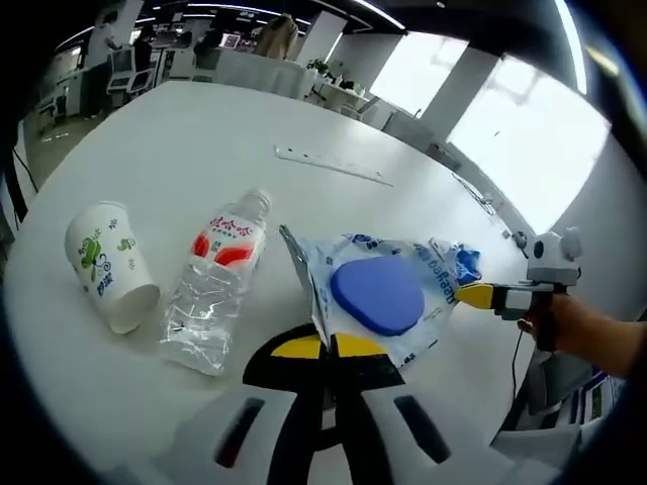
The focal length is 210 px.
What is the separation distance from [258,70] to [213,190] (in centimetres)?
88.3

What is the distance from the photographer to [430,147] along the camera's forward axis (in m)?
1.93

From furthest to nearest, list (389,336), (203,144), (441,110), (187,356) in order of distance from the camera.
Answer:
(441,110)
(203,144)
(389,336)
(187,356)

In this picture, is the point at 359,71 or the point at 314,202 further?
the point at 359,71

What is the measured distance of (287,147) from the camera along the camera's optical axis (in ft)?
1.32

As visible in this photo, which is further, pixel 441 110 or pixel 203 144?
pixel 441 110

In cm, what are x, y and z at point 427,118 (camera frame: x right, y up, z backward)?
(144.3, 179.6, -252.9)

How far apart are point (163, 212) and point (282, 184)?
177mm

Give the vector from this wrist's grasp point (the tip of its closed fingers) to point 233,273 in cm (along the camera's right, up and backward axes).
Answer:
(-5.9, 2.9, -0.1)

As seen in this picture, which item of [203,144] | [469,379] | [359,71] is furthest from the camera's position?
[359,71]

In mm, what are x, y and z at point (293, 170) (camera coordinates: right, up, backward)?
(-61, 120, -348)

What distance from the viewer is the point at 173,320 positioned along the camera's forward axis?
3.84 inches

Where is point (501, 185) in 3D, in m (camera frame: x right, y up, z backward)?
(1.922, 0.613, -1.733)

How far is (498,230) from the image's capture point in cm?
93.8

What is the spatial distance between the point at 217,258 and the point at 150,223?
127 mm

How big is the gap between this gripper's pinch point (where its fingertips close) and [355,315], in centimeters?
2.4

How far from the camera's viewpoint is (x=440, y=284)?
215 mm

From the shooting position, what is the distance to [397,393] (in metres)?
0.06

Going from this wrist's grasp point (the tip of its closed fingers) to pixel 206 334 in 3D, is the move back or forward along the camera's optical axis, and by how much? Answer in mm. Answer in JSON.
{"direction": "back", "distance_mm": 19}

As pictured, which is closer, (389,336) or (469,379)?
(389,336)

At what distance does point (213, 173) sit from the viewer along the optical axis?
0.26m

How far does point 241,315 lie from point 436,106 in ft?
11.17

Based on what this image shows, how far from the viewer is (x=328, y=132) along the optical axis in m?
0.58

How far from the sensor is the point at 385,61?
3.21m

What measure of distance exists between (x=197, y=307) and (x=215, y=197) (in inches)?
6.54

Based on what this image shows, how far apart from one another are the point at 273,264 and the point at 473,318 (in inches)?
13.47

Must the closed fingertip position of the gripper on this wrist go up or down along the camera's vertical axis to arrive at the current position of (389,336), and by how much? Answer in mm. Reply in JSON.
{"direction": "down", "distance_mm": 20}
